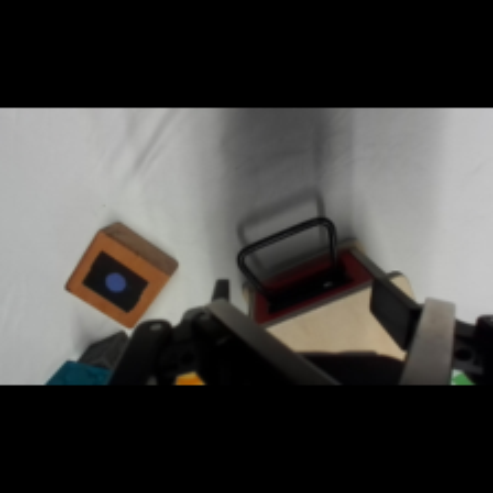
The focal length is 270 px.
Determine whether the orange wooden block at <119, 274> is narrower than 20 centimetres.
Yes.
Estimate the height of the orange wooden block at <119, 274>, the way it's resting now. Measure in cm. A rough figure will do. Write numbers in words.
Four centimetres.
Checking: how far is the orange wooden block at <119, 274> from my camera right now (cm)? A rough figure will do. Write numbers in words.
Twenty-nine centimetres.
